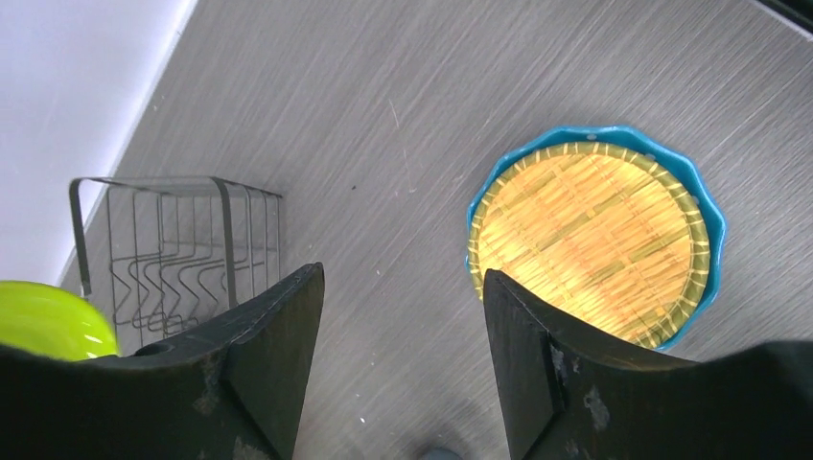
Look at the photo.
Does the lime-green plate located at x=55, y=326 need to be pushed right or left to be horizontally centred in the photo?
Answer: right
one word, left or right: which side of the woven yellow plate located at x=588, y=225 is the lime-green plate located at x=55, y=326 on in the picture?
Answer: left
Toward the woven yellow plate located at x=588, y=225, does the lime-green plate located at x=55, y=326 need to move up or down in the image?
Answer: up
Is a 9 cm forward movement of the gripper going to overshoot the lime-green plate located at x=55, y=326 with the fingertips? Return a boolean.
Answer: true
